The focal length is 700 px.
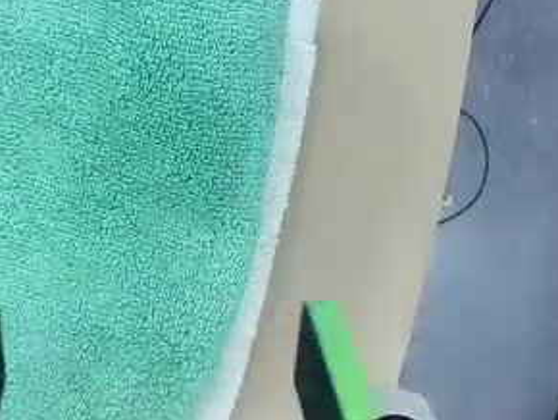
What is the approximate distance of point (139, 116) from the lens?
0.209 metres

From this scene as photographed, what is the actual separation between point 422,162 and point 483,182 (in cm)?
100.4

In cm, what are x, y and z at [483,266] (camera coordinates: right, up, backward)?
(38.0, -10.9, -125.6)

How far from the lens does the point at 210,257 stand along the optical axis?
223 mm

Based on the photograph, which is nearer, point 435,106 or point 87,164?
point 87,164

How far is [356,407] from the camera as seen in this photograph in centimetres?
11.2

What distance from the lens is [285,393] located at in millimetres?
279

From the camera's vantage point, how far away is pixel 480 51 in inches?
45.66

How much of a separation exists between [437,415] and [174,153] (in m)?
1.236

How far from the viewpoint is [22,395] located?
21.7 cm

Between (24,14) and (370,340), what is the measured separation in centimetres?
17.9

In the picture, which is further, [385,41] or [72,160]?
[385,41]

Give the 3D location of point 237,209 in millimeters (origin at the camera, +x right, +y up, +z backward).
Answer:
(-13, 0, -222)

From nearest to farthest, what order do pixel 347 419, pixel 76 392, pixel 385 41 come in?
1. pixel 347 419
2. pixel 76 392
3. pixel 385 41

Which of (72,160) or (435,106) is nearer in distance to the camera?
(72,160)

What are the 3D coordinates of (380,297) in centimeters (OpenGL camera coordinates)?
(4.0, -3.5, -27.4)

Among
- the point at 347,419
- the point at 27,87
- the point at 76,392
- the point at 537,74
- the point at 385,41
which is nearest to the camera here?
the point at 347,419

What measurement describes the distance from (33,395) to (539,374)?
130.2 centimetres

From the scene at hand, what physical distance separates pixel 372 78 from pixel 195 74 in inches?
3.00

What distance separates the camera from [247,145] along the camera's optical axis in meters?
0.217

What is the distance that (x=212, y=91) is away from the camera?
210mm

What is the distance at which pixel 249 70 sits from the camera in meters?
0.210
